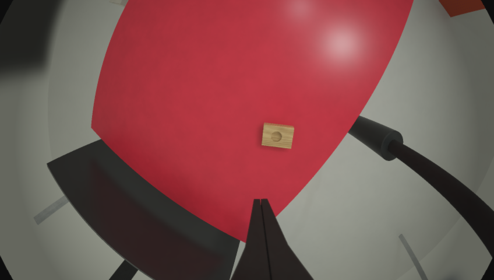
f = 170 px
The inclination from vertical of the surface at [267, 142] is 90 deg.
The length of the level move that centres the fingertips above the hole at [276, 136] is 1.7 cm.
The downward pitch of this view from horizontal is 70 deg.
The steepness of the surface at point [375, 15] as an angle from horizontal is 0 deg.
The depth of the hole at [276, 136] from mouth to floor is 1.0 cm.
